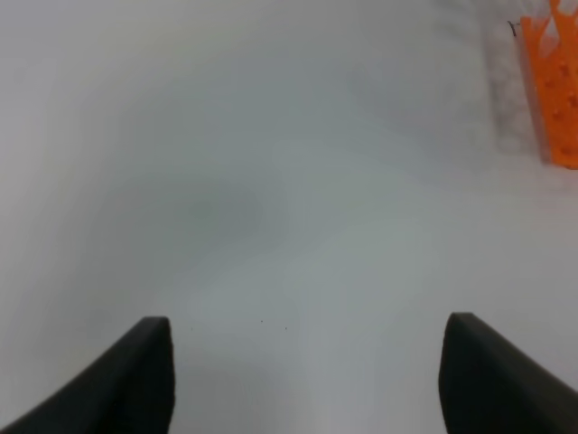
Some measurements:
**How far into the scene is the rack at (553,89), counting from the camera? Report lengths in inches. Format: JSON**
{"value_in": 15.6}

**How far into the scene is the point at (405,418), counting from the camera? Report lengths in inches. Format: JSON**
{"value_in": 12.7}

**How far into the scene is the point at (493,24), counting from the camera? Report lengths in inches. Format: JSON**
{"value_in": 17.3}

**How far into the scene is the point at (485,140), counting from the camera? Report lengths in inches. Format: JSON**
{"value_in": 15.7}

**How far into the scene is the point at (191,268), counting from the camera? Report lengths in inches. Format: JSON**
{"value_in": 13.7}

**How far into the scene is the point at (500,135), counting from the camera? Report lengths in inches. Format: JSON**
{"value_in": 15.8}

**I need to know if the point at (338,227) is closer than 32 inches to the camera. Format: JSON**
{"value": true}

